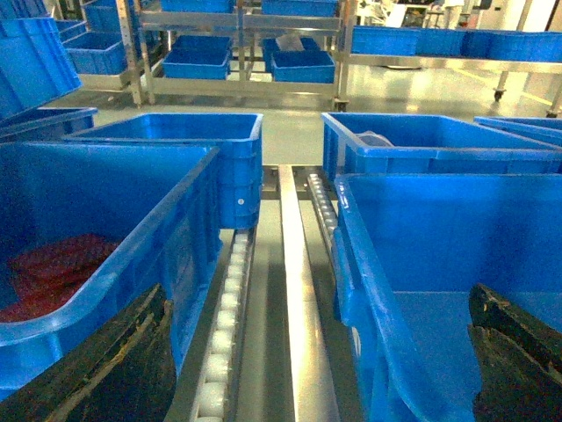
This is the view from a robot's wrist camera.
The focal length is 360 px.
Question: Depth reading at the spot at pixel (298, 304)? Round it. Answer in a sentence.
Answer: Its depth is about 45 centimetres.

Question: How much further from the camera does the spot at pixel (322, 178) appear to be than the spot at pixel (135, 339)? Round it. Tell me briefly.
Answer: 85 centimetres farther.

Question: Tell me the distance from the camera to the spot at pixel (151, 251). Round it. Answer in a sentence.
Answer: The camera is 26 centimetres from the spot at pixel (151, 251).

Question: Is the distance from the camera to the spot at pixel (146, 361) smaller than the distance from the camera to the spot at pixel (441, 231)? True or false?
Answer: true

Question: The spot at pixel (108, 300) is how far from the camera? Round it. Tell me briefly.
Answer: Close to 19 centimetres.

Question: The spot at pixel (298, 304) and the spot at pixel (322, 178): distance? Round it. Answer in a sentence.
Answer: I'd say 53 centimetres.

